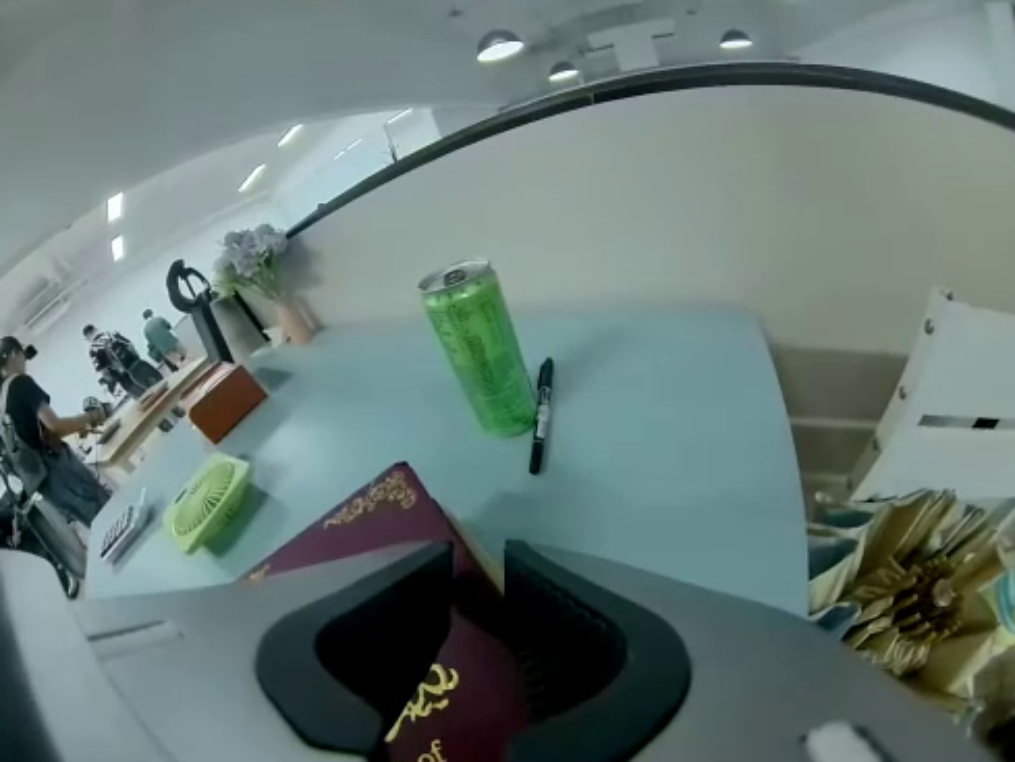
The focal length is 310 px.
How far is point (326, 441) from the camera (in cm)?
36.9
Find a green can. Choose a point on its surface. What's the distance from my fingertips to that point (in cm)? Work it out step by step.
Where the fingertips would meet: at (461, 534), depth ≈ 10.7 cm
Green can: at (478, 351), depth ≈ 22.4 cm
Ahead = object depth - fingertip depth = 22.4 - 10.7 = 11.7 cm
Right of the fingertips ≈ 0.5 cm
Down from the fingertips ≈ -7.9 cm
Straight-line distance = sqrt(ahead^2 + right^2 + down^2) = sqrt(11.7^2 + 0.5^2 + (-7.9)^2) = 14.1 cm
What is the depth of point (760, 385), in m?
0.222
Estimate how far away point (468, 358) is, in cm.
22.9
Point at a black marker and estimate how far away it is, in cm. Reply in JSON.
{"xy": [540, 418], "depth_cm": 27.3}
